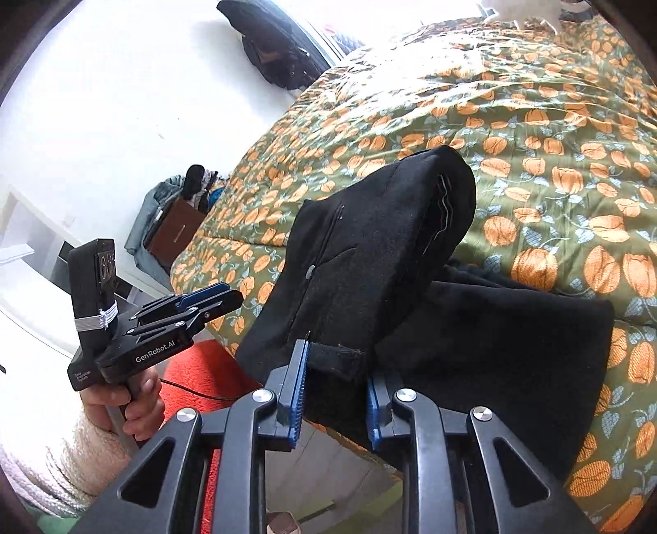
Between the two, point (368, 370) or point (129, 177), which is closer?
point (368, 370)

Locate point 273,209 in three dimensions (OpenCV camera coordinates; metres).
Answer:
(-0.117, -0.148, 0.488)

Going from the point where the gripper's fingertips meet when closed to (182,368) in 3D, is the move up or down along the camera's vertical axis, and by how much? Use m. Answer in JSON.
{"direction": "down", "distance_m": 0.127}

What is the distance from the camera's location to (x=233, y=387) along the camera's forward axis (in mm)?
441

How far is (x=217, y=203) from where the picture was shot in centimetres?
85.2

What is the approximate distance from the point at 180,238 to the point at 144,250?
32.3cm

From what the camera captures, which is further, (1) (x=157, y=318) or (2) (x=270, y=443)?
(1) (x=157, y=318)

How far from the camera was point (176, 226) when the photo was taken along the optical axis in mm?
1424

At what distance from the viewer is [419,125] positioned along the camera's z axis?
0.361 meters

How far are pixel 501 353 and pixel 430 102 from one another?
0.473 m

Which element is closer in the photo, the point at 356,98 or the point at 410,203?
the point at 410,203

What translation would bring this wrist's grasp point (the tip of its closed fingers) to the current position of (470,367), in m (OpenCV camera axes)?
(0.087, 0.017, 0.008)

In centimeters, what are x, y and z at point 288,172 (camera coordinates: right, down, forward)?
(-10.8, -27.1, 57.5)

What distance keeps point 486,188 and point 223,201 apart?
2.730 feet

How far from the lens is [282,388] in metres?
0.080

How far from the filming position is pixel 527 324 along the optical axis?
0.408 ft

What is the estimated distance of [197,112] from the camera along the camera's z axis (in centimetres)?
159.1

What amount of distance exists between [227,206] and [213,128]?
65.64 inches

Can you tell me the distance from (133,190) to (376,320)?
216.9cm

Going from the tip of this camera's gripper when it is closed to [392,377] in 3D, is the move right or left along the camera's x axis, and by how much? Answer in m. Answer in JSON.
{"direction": "right", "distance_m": 0.021}

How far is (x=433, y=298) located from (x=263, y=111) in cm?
264.5

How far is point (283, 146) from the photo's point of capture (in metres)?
0.707

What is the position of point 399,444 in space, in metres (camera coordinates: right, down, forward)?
(0.020, 0.047, 0.062)

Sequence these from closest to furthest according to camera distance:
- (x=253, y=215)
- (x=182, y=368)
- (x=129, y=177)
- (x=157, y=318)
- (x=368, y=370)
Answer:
1. (x=368, y=370)
2. (x=157, y=318)
3. (x=182, y=368)
4. (x=253, y=215)
5. (x=129, y=177)

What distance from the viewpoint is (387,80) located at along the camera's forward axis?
573mm

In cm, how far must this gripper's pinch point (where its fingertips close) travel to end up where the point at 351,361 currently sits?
3.7

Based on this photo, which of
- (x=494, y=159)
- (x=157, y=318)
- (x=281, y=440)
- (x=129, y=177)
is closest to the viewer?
(x=281, y=440)
